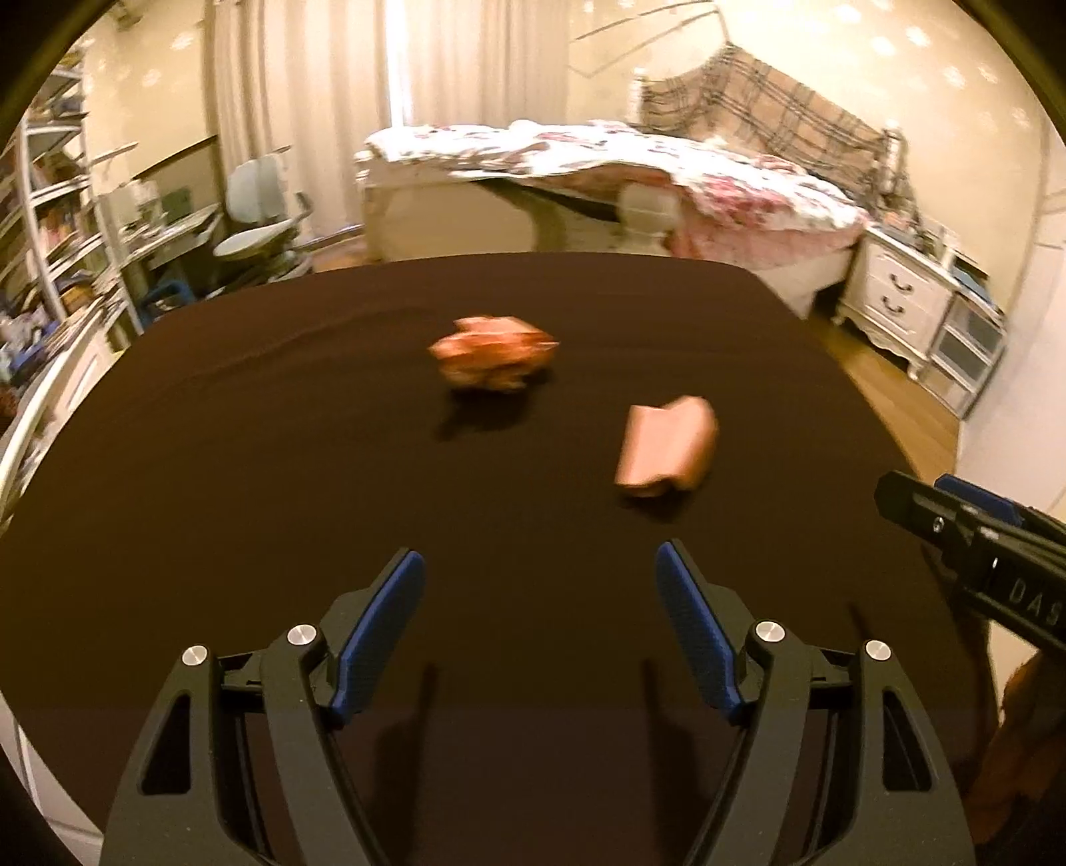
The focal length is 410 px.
Q1. With the crumpled orange wrapper at (493, 352) as the goal, is the required motion of the flattened pink-orange wrapper at (667, 444) to the left or to the right in the image?
A1. Left.

Q2. Is the crumpled orange wrapper at (493, 352) more than 73 millimeters wide from edge to edge? True or false?
A2. False.

